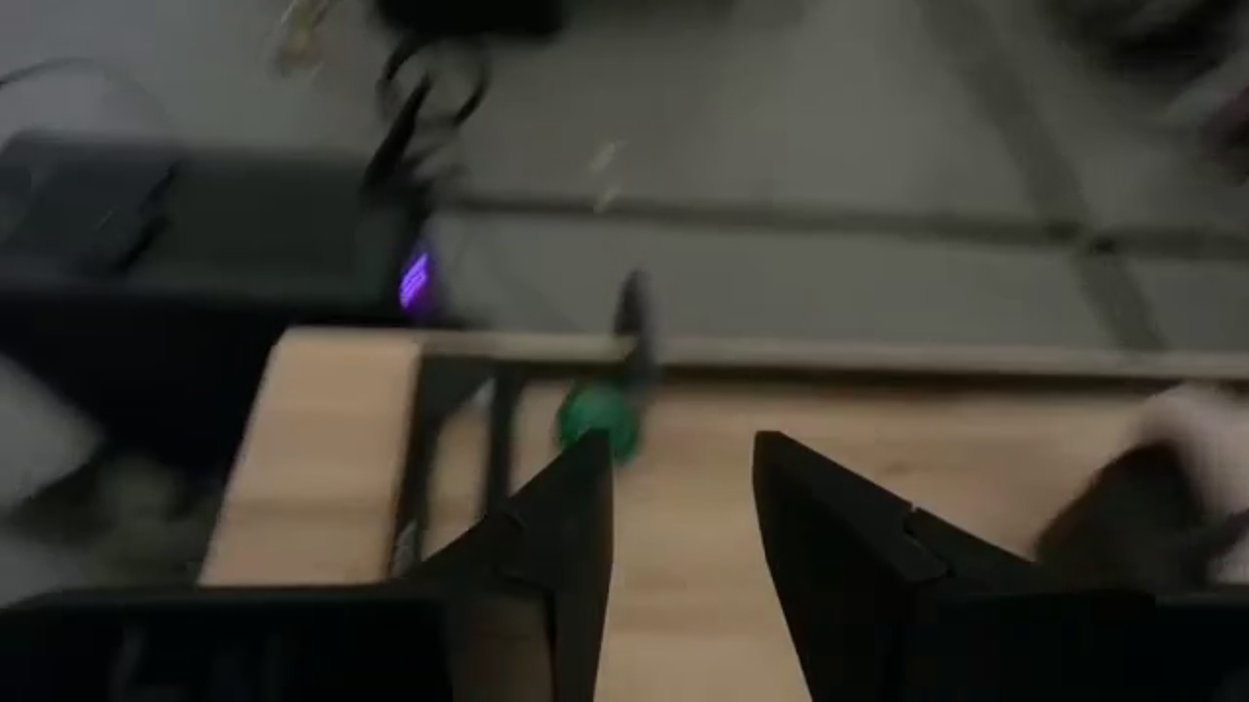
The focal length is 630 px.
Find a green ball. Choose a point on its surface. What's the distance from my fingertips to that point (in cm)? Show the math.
Where the fingertips would meet: at (687, 466), depth: about 11.0 cm
Green ball: at (596, 408), depth: about 43.0 cm
Ahead = object depth - fingertip depth = 43.0 - 11.0 = 32.0 cm
Right of the fingertips: about -3.2 cm
Down from the fingertips: about 1.6 cm
Distance = sqrt(ahead^2 + right^2 + down^2) = sqrt(32.0^2 + (-3.2)^2 + 1.6^2) = 32.2 cm
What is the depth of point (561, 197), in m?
1.831
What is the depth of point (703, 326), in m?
1.630
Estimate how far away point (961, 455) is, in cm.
48.7
